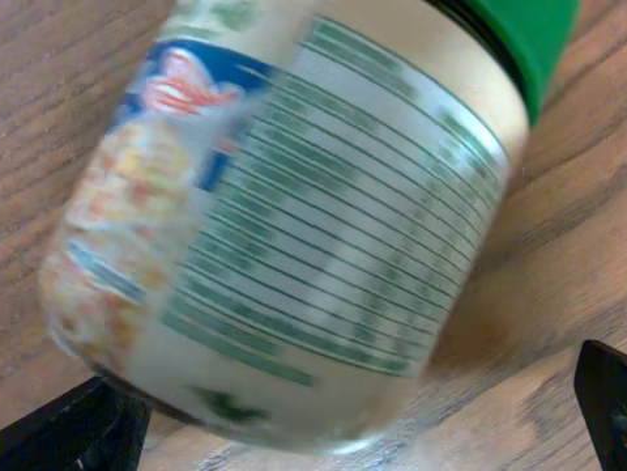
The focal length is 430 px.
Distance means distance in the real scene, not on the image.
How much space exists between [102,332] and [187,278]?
0.050ft

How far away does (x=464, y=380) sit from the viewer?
4.53 inches

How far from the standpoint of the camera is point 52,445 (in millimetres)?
68

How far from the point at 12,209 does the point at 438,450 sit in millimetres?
135

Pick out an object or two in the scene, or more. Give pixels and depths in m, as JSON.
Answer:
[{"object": "jar", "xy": [290, 223], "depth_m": 0.062}]

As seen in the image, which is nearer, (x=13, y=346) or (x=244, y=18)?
(x=244, y=18)

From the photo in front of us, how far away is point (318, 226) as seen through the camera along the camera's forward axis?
6.2 centimetres

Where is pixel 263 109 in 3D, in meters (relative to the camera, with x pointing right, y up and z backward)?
(-0.007, 0.018, -0.063)

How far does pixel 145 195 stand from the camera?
0.214ft

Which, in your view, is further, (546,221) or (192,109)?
(546,221)

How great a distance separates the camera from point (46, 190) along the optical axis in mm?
124

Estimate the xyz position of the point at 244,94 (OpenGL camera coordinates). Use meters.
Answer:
(-0.010, 0.021, -0.063)

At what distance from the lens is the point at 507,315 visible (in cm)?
11.5

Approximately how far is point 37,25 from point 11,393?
0.102m

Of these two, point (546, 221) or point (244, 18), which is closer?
point (244, 18)

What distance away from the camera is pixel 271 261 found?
2.43 inches

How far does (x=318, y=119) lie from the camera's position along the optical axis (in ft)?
0.204
